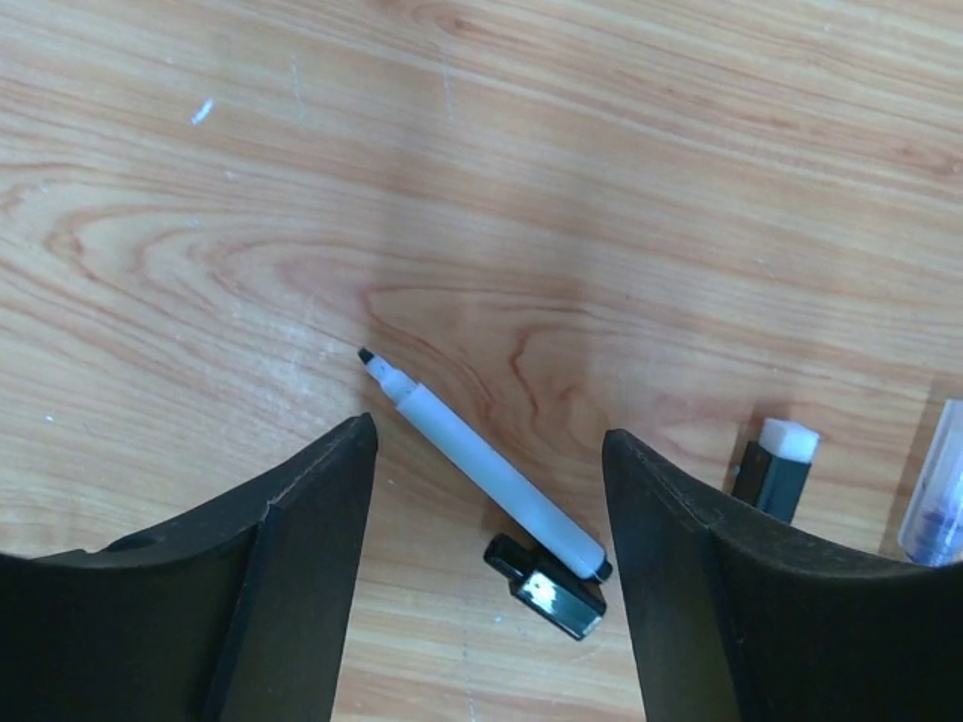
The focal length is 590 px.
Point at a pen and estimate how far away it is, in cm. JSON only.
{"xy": [440, 424], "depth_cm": 14.8}
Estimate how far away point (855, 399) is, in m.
0.156
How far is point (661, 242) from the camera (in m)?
0.148
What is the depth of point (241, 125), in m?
0.139
